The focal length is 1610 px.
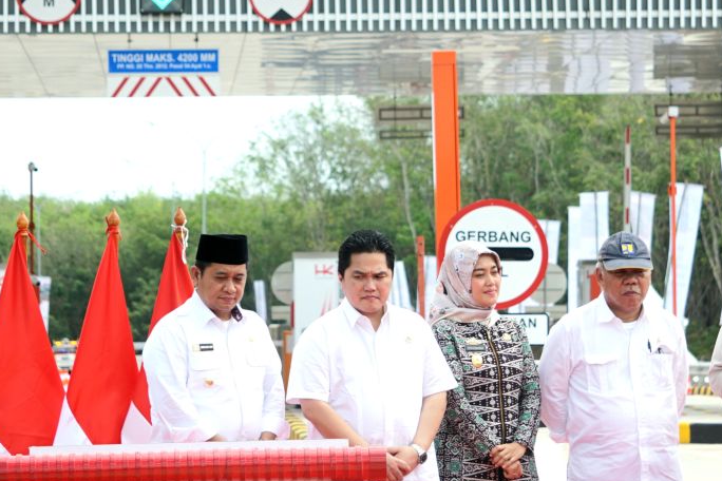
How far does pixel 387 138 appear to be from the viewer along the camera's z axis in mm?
18330

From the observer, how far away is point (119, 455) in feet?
14.1

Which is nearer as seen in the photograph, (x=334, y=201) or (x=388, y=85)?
(x=388, y=85)

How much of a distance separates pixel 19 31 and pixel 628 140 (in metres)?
8.02

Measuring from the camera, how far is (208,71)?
1262 centimetres

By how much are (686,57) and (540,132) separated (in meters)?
38.0

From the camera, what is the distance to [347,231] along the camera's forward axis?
5765cm

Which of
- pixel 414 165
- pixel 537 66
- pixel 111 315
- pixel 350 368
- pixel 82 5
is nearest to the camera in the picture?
pixel 350 368

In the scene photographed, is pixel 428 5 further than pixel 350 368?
Yes

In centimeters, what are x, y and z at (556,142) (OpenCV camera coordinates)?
(642, -320, 5255)

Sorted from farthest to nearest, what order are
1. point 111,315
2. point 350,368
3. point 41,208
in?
point 41,208 → point 111,315 → point 350,368

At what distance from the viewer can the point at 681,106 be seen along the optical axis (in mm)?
16411

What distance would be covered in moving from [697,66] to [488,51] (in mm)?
2506

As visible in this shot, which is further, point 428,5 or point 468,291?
point 428,5

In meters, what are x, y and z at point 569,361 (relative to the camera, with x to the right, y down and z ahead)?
(0.73, 0.42, 5.62)

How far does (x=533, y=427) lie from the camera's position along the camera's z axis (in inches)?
220

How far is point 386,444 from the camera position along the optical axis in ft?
17.6

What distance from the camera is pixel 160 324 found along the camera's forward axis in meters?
5.69

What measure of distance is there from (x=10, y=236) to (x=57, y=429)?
63722 millimetres

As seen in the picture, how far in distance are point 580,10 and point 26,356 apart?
6838 millimetres

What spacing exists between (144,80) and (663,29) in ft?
13.2

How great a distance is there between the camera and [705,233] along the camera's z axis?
1953 inches

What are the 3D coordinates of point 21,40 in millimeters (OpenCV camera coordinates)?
(-2651, -1564, 12605)
